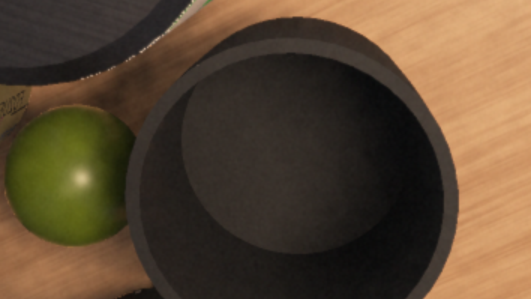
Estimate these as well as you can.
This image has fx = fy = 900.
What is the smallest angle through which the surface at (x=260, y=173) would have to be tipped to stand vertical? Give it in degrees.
90
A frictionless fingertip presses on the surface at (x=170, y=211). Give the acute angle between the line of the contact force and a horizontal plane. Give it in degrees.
1
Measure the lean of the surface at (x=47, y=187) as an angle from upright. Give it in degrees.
80
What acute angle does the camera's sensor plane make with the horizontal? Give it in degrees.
15
